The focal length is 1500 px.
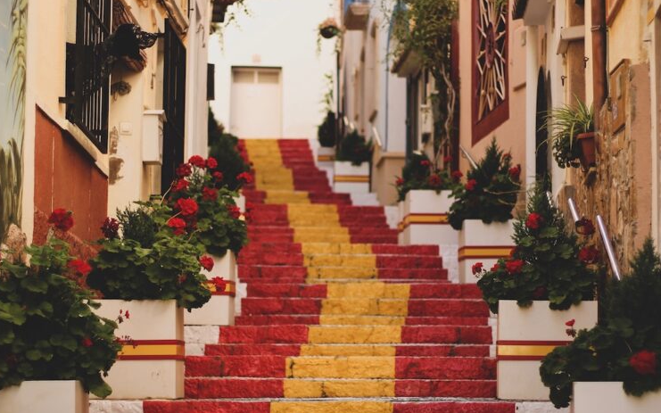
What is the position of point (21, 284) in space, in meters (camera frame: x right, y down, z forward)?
(-1.56, 0.40, 7.62)

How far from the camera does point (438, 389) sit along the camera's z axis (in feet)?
35.0

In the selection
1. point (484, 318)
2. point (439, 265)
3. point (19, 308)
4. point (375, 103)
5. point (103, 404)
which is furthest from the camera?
point (375, 103)

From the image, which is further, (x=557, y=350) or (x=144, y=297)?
(x=144, y=297)

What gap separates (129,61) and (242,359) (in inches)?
126

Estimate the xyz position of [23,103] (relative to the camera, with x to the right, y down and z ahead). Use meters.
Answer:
(-1.84, -0.62, 9.03)

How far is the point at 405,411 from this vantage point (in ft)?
32.4

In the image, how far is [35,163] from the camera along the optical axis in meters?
9.34

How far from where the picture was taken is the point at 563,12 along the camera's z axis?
12.5 metres

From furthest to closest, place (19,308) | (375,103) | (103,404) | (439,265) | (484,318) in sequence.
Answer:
(375,103)
(439,265)
(484,318)
(103,404)
(19,308)

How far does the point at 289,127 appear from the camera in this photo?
108 feet

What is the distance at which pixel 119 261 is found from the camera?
10.3 m

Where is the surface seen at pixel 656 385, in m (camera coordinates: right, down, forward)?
(1.63, 0.90, 7.50)

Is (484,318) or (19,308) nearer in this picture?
(19,308)

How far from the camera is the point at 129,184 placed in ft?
43.7

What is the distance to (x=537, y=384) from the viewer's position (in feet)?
33.8

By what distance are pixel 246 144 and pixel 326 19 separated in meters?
4.62

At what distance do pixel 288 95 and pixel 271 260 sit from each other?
59.9 feet

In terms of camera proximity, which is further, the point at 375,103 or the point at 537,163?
the point at 375,103

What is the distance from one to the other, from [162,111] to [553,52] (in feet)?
11.7

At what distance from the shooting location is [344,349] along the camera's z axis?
38.3ft

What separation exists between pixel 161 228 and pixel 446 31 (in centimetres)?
905

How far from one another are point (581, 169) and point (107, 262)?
3.76 meters
